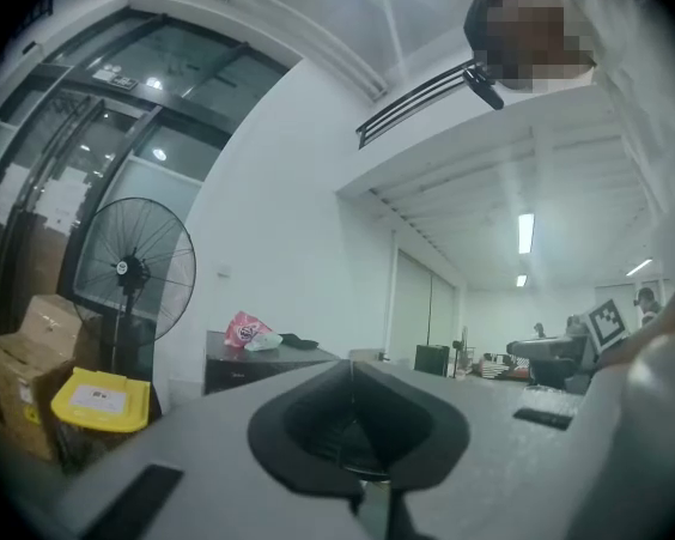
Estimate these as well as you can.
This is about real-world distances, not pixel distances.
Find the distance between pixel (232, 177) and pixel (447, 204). 2473 millimeters.
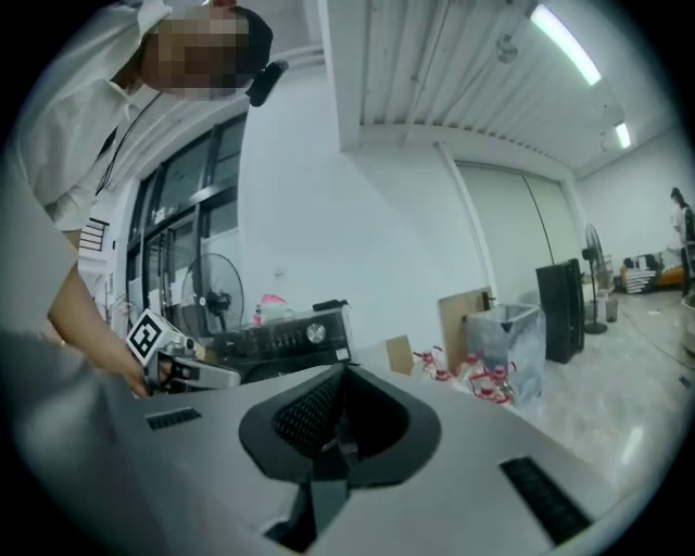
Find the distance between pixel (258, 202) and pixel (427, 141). 2026 millimeters.
